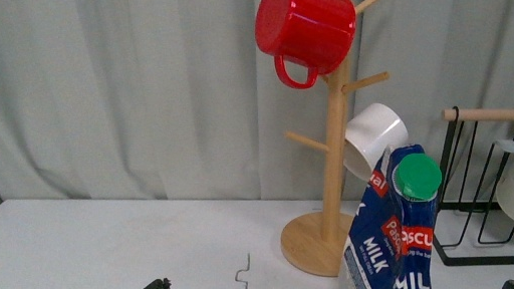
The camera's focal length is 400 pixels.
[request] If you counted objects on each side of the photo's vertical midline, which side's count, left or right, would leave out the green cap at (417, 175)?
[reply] left
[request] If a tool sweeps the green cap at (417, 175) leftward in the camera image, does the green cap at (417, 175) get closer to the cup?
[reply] yes
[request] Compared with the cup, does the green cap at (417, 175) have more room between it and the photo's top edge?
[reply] yes
